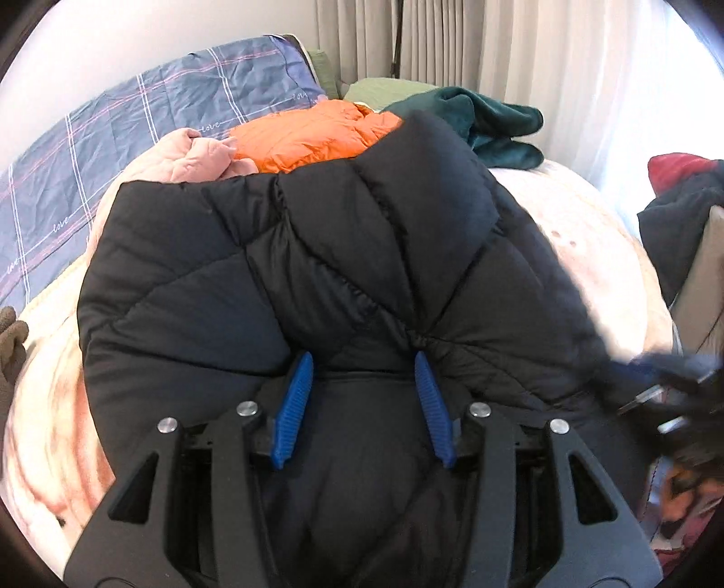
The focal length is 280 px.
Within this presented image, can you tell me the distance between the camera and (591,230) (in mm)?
255

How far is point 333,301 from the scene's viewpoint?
0.393 ft

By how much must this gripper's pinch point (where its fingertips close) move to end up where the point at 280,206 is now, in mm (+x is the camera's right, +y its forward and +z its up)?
(-41, 1, 75)

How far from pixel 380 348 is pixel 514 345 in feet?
0.20

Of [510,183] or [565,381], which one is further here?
[510,183]

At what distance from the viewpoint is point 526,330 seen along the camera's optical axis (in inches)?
4.07

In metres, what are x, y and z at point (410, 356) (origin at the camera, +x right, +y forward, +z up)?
(0.022, 0.125, -0.032)

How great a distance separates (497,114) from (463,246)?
1.216ft

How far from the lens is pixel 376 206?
12.1 centimetres

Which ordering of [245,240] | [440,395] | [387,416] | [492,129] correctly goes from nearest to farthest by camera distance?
[440,395] < [387,416] < [245,240] < [492,129]

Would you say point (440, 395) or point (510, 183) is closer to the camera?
point (440, 395)

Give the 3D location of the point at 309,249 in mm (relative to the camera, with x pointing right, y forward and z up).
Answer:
(-24, 122, 17)

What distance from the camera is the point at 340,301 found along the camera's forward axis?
0.12 meters

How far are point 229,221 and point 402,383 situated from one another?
0.12m

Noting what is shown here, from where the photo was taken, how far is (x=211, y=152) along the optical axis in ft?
0.74

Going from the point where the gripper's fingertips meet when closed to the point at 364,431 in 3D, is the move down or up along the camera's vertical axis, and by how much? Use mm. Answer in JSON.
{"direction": "down", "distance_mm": 23}

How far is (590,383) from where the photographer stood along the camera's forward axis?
9.0 centimetres

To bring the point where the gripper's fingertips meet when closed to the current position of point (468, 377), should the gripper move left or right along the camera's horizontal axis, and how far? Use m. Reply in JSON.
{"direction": "right", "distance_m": 0.044}

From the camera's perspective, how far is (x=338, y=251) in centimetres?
11.9

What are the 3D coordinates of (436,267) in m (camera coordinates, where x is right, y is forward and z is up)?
(0.032, 0.117, 0.009)

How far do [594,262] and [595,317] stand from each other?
0.234 feet

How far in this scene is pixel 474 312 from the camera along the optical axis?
0.371 feet

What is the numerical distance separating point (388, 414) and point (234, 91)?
109.3 cm

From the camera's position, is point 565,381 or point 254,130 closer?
point 565,381

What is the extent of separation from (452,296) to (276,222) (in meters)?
0.09

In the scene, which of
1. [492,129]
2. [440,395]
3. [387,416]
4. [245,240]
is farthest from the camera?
[492,129]

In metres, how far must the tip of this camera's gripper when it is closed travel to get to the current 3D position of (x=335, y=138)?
0.26
